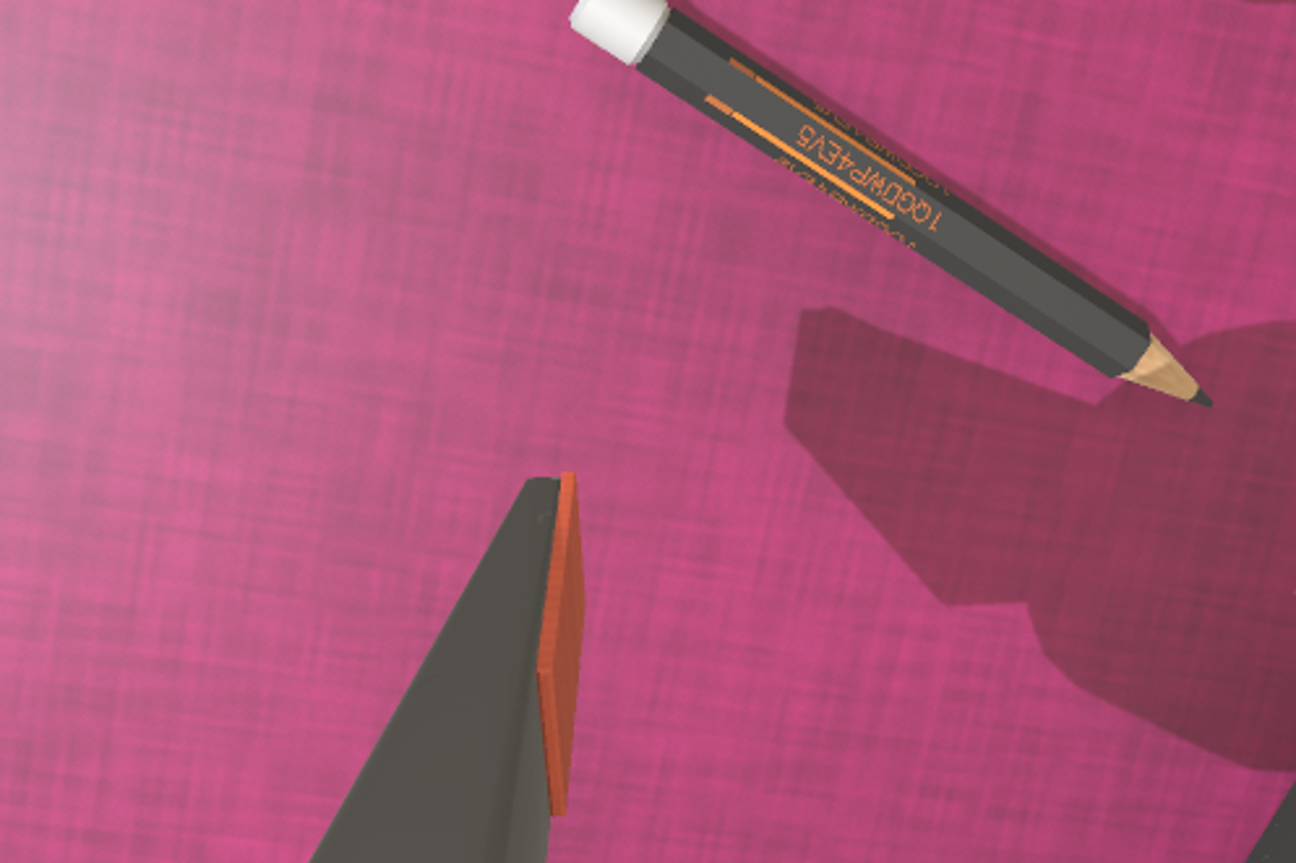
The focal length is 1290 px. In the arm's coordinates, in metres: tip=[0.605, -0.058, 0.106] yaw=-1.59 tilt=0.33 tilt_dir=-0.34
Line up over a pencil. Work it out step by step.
Pencil: pixel (874, 183)
Spot straight below the gripper: (818, 383)
Gap right in the picture ≈ 0.006 m
Gap up in the picture ≈ 0.029 m
Picture right, in the arm's axes = (cos(yaw), sin(yaw)) = (cos(-1.59), sin(-1.59)) = (-0.019, -1.000)
Picture up, in the arm's axes = (-sin(yaw), cos(yaw)) = (1.000, -0.019)
Move = gap right * picture right + gap up * picture up = 0.006 * (-0.019, -1.000) + 0.029 * (1.000, -0.019) = (0.029, -0.007) m
Goal = tip + move = (0.605, -0.058) + (0.029, -0.007) = (0.634, -0.065) m
Length of the move = sqrt(0.029^2 + (-0.007)^2) = 0.030 m
Lined up to begin with (within 0.02 m)? 0.030 >= 0.02, so no
